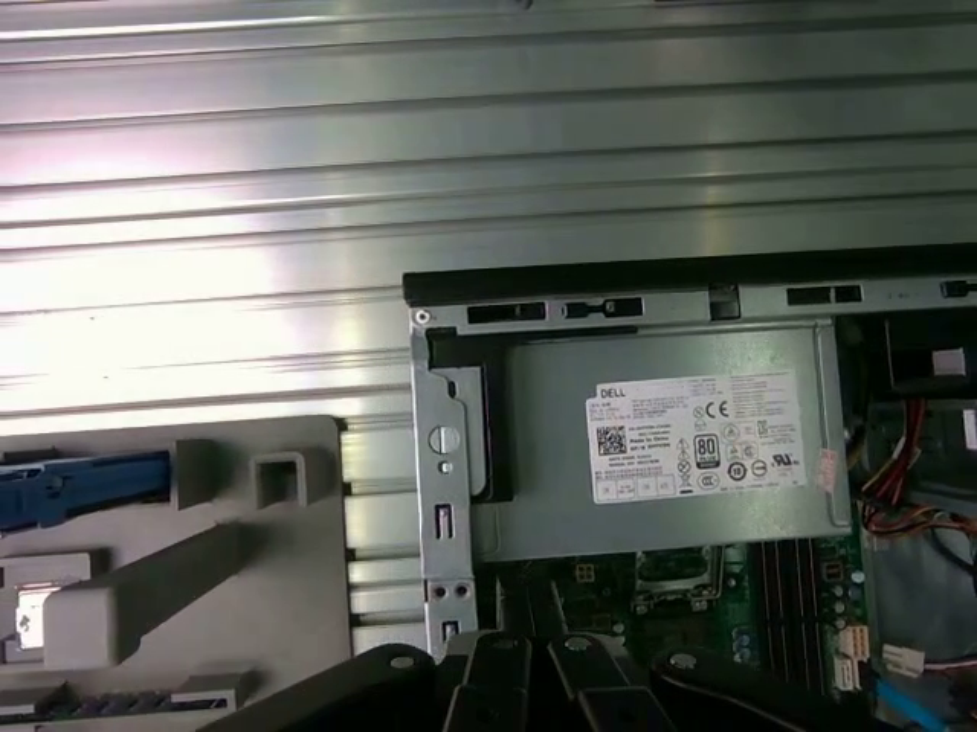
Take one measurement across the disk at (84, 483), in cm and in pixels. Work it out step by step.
Physical size ≈ 2.4 cm
Opposite edges: (82, 458), (87, 512)
Size in the image = √((87 - 82)² + (512 - 458)²) = 54 px
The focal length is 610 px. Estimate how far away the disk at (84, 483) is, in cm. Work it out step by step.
Distance from the camera = focal length · physical size / size in the image = 610 · 2.4 / 54 = 27.1 cm
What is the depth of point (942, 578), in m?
0.371
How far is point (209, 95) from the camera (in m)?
0.379
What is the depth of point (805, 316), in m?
0.214
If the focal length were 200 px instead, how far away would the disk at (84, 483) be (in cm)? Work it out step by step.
Distance from the camera = focal length · physical size / size in the image = 200 · 2.4 / 54 = 8.9 cm
